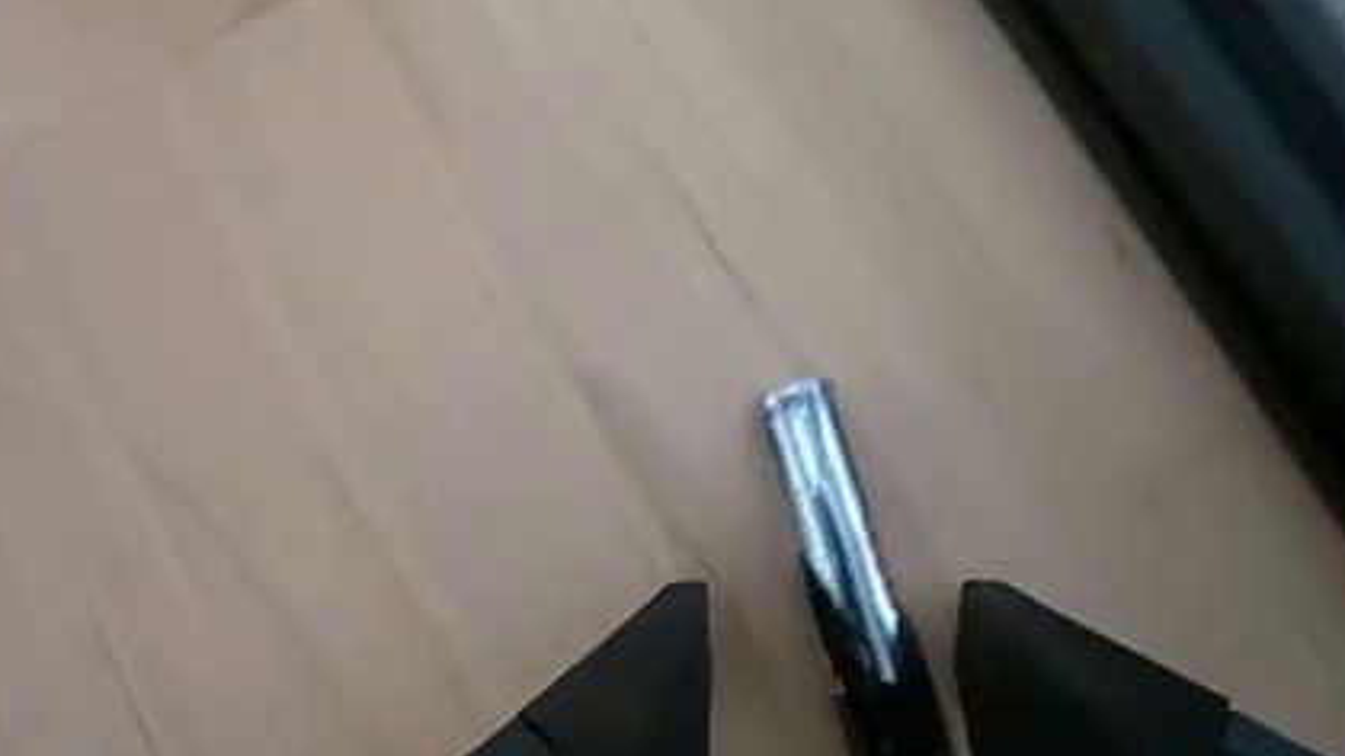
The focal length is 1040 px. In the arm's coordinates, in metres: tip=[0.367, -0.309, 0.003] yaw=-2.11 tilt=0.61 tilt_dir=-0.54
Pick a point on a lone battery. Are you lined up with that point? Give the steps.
Lone battery: at (847, 587)
Spot straight below the gripper: (837, 621)
Offset right in the picture: about 0.001 m
Offset up in the picture: about 0.003 m
Picture right, in the arm's axes = (cos(yaw), sin(yaw)) = (cos(-2.11), sin(-2.11)) = (-0.513, -0.858)
Picture up, in the arm's axes = (-sin(yaw), cos(yaw)) = (0.858, -0.513)
Move = offset right * picture right + offset up * picture up = 0.001 * (-0.513, -0.858) + 0.003 * (0.858, -0.513) = (0.002, -0.002) m
Goal = tip + move = (0.367, -0.309) + (0.002, -0.002) = (0.369, -0.311) m
Distance to move = sqrt(0.002^2 + (-0.002)^2) = 0.003 m
Lined up (within 0.02 m)? 0.003 < 0.02, so yes
